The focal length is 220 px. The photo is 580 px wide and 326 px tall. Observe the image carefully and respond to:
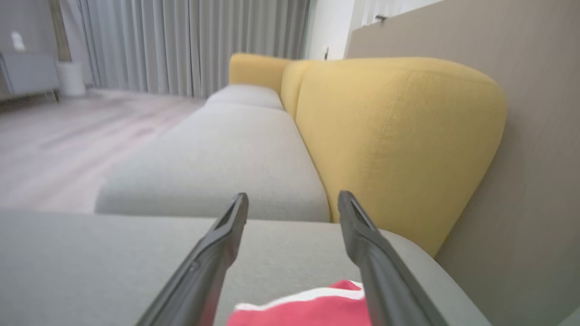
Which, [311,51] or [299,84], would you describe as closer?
[299,84]

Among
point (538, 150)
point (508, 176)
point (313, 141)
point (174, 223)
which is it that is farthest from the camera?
point (313, 141)

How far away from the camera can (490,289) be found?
1.652ft

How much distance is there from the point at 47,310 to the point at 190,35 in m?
3.619

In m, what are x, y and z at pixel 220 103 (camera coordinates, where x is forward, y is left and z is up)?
(1.339, 0.421, 0.468)

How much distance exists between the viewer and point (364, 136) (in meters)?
0.494

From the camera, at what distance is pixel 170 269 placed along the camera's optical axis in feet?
0.892

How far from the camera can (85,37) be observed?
9.148 feet

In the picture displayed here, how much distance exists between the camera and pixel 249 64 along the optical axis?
2.439 meters

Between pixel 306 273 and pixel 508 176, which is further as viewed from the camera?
pixel 508 176

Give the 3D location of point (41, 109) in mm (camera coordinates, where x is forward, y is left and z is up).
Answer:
(1936, 2295, 664)

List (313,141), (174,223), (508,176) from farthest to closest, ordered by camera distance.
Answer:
(313,141), (508,176), (174,223)

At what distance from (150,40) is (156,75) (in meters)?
0.440

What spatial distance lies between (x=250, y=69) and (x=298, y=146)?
2.003 m

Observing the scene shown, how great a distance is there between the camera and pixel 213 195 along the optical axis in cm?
51.2

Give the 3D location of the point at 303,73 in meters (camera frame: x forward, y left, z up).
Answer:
(1.447, -0.083, 0.703)

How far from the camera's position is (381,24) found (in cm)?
110.1

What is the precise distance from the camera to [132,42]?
9.498 feet

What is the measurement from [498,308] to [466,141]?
1.274ft

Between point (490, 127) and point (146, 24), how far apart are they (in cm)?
384.1

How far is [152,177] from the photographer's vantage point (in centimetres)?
51.9

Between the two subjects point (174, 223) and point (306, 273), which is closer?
point (306, 273)

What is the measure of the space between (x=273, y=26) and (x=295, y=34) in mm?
306
